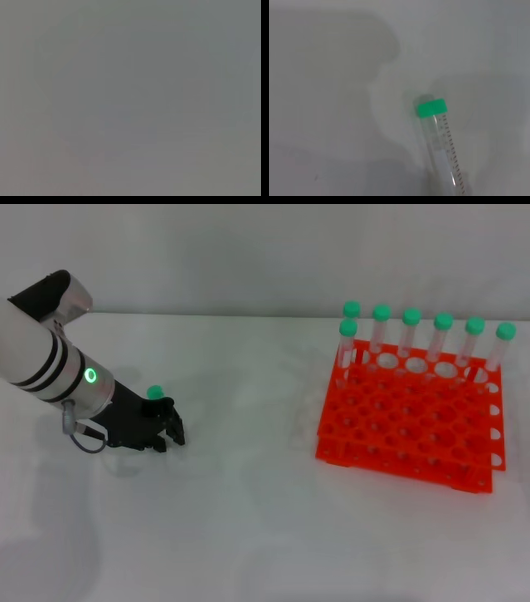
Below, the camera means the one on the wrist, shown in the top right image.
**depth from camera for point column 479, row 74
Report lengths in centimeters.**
The camera is 25.2 centimeters from point column 479, row 74.

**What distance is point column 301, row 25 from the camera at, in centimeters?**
It's 17.9 centimeters away.

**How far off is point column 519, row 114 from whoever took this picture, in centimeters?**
That's 27.3 centimeters.

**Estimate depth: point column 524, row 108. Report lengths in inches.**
Maybe 11.0 inches.

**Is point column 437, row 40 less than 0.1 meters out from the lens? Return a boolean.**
False

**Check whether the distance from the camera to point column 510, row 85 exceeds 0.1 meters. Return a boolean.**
True

